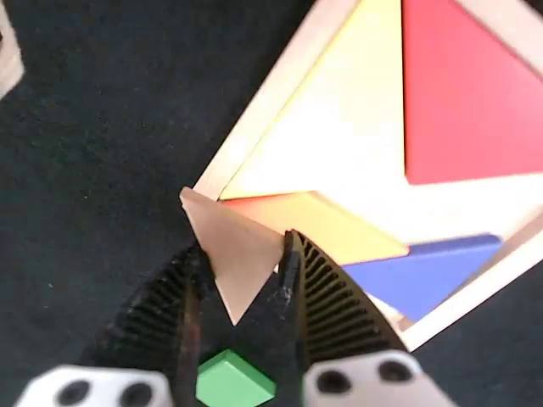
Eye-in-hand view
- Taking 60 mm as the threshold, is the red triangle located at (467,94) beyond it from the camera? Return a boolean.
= True
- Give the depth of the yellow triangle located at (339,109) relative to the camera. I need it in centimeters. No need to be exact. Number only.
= 14
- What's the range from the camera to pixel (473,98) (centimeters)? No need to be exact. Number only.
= 13
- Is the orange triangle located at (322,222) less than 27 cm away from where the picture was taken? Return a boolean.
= True
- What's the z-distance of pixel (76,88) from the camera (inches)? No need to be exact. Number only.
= 6
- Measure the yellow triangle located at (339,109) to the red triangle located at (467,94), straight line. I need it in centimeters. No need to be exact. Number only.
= 4
